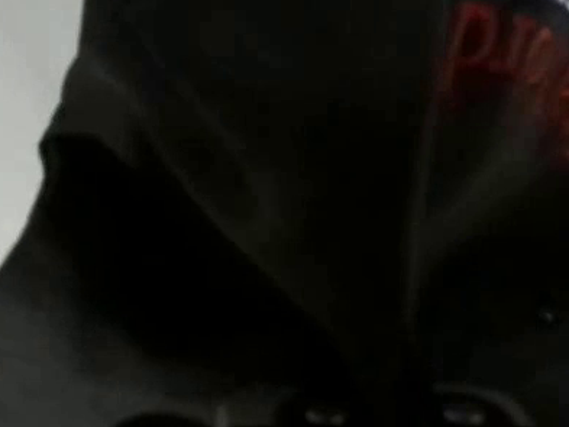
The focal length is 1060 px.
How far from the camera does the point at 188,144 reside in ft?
0.495

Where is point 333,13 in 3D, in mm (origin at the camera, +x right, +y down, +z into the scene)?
(6, -28, 154)

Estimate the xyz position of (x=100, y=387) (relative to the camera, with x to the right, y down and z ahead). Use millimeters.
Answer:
(-27, 25, 150)

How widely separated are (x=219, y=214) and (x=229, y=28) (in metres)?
0.028

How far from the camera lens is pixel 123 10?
6.22 inches

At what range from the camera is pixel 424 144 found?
0.493 ft

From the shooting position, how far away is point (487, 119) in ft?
0.532

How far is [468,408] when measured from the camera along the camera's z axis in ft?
0.434

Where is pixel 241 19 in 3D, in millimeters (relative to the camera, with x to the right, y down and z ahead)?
(-7, -28, 155)

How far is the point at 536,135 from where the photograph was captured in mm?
170

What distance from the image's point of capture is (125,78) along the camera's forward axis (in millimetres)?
155

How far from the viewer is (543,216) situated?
0.175m

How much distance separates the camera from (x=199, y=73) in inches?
6.01

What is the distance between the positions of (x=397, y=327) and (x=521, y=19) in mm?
54
